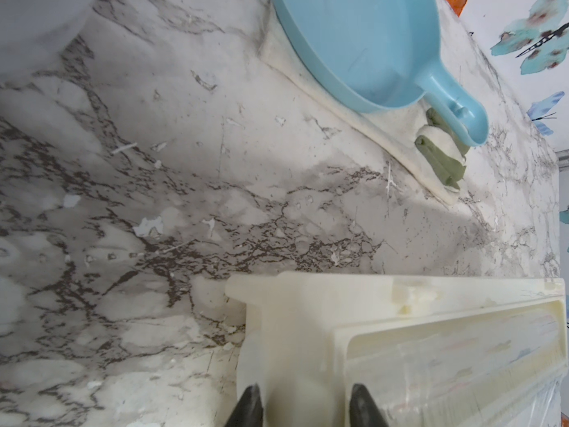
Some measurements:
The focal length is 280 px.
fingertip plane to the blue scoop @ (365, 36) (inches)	8
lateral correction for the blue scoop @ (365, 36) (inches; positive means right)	2
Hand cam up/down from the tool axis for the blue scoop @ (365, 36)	up
